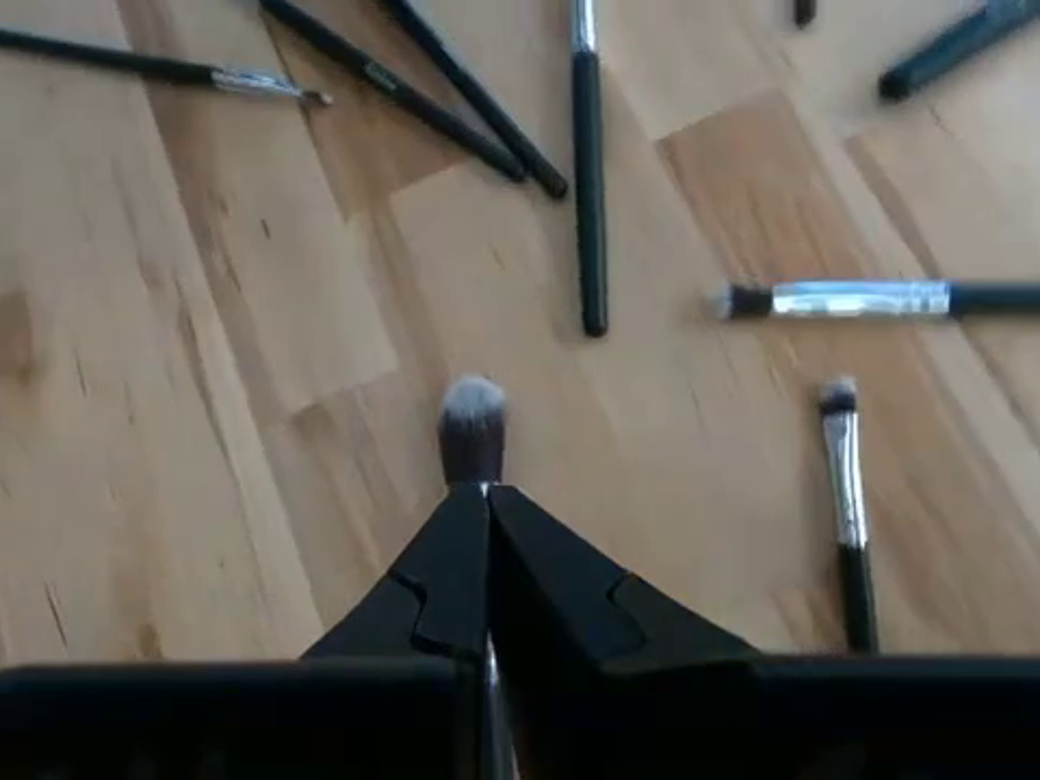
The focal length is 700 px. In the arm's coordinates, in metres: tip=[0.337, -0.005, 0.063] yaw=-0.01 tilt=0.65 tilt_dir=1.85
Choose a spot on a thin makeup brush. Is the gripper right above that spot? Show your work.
Thin makeup brush: at (473, 401)
Going straight down, the gripper lands at: (528, 534)
Gap right in the picture ≈ -0.013 m
Gap up in the picture ≈ 0.033 m
Picture right, in the arm's axes = (cos(yaw), sin(yaw)) = (cos(-0.01), sin(-0.01)) = (1.000, -0.010)
Picture up, in the arm's axes = (-sin(yaw), cos(yaw)) = (0.010, 1.000)
Move = gap right · picture right + gap up · picture up = -0.013 · (1.000, -0.010) + 0.033 · (0.010, 1.000) = (-0.013, 0.033) m
Goal = tip + move = (0.337, -0.005) + (-0.013, 0.033) = (0.324, 0.028) m
Length of the move = √((-0.013)² + 0.033²) = 0.035 m
Lined up (within 0.02 m)? 0.035 ≥ 0.02, so no
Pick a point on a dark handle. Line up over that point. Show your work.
Dark handle: at (590, 187)
Going straight down, the gripper lands at: (528, 534)
Gap right in the picture ≈ 0.020 m
Gap up in the picture ≈ 0.092 m
Picture right, in the arm's axes = (cos(yaw), sin(yaw)) = (cos(-0.01), sin(-0.01)) = (1.000, -0.010)
Picture up, in the arm's axes = (-sin(yaw), cos(yaw)) = (0.010, 1.000)
Move = gap right · picture right + gap up · picture up = 0.020 · (1.000, -0.010) + 0.092 · (0.010, 1.000) = (0.021, 0.092) m
Goal = tip + move = (0.337, -0.005) + (0.021, 0.092) = (0.358, 0.087) m
Length of the move = √(0.021² + 0.092²) = 0.094 m
Lined up before moving (within 0.02 m)? 0.094 ≥ 0.02, so no
